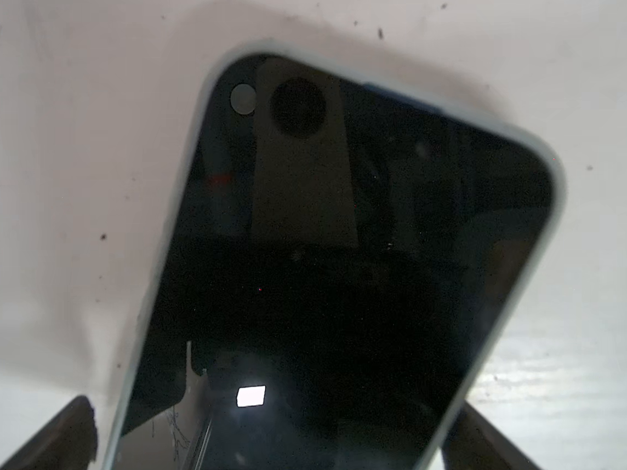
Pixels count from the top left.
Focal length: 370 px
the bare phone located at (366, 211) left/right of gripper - Right
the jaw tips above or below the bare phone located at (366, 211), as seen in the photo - Below
